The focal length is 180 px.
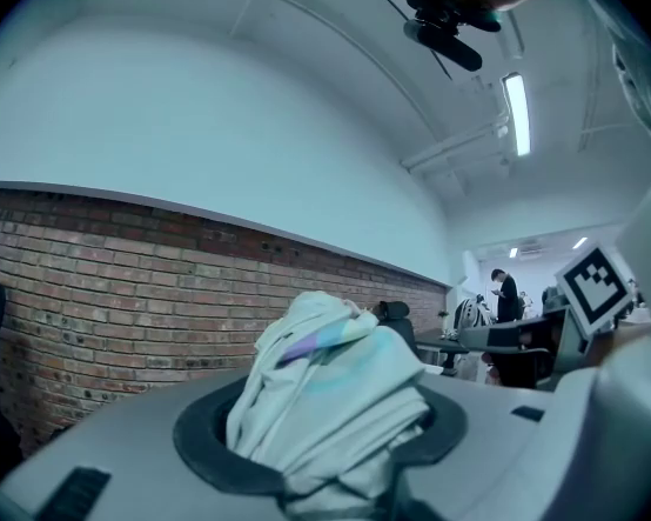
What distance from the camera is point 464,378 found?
2.035 metres

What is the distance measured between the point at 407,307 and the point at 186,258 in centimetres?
167.8

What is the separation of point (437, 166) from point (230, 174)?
10.101ft

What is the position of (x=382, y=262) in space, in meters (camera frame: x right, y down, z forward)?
(0.465, 0.016, 1.416)

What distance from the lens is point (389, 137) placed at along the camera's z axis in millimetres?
2082

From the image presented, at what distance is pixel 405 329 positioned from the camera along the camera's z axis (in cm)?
143.7

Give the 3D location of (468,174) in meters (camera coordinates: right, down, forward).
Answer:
(2.646, -1.649, 2.673)

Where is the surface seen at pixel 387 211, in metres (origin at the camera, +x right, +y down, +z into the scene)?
(0.565, -0.459, 1.575)

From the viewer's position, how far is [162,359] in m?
0.519

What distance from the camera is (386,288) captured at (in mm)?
1601

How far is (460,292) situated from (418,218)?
192.8cm

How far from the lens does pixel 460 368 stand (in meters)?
2.410

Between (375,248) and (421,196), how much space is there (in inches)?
65.34

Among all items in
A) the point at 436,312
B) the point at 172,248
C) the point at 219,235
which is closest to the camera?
the point at 172,248

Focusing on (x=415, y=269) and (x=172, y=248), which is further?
(x=415, y=269)

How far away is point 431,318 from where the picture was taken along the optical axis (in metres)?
2.318

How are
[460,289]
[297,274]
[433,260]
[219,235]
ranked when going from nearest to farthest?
[219,235] < [297,274] < [433,260] < [460,289]

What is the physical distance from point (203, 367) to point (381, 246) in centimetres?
139.5

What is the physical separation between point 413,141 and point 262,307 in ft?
8.986

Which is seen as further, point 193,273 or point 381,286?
point 381,286

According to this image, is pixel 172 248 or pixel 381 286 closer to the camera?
pixel 172 248

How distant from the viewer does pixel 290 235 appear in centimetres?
92.2

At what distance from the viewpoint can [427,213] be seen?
2383 millimetres
